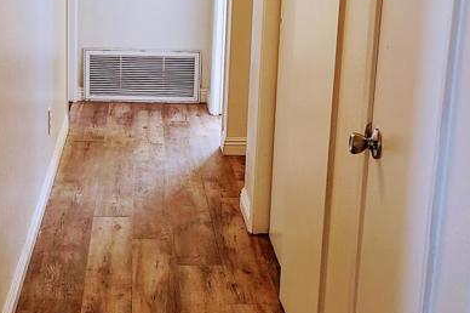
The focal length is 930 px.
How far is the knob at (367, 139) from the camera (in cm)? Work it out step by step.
Opposite edges: (371, 124), (372, 159)
Real size: about 7.5 cm
Size in pixels = sqrt((372 - 371)^2 + (159 - 124)^2) = 35 px
Distance from the camera = focal length * real size / size in pixels = 930 * 7.5 / 35 = 199.3 cm
